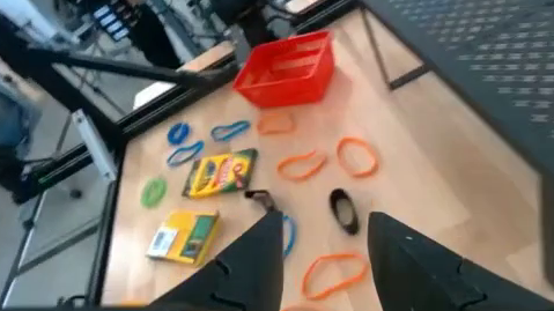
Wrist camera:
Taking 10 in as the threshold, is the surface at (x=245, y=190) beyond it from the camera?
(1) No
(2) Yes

(2) Yes

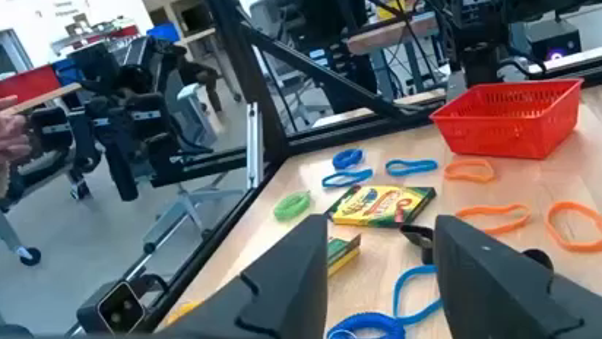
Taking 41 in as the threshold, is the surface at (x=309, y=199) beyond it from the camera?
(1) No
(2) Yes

(1) No

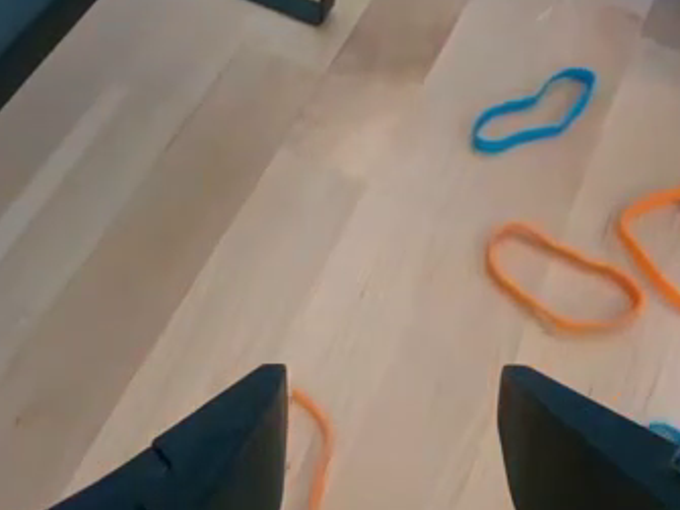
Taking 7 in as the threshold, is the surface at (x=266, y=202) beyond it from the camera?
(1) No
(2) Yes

(2) Yes

